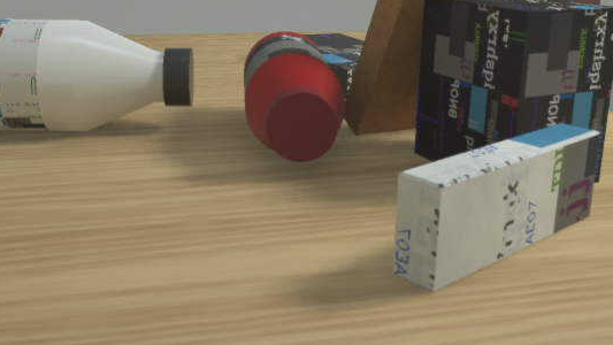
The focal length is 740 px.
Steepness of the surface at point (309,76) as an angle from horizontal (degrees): 29 deg
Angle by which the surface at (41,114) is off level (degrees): 59 deg
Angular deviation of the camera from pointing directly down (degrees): 71 deg
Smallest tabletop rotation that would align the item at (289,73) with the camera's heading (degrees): 6 deg
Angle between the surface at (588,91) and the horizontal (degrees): 90 deg
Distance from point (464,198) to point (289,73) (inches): 5.0 in
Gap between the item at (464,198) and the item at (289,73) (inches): 2.9 in
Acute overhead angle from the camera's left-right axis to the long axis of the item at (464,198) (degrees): 43 deg
